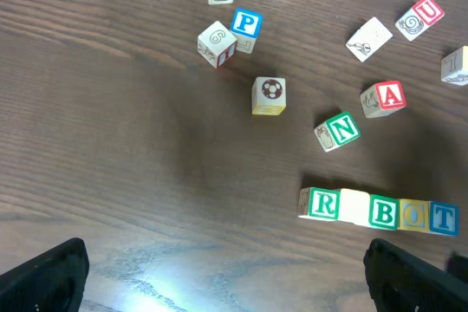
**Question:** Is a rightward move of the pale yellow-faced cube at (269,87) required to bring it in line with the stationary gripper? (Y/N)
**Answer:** N

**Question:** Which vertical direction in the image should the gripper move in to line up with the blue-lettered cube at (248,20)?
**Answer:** up

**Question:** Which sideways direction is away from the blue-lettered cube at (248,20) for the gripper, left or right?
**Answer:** left

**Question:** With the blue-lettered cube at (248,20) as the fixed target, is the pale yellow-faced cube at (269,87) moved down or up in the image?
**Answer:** up

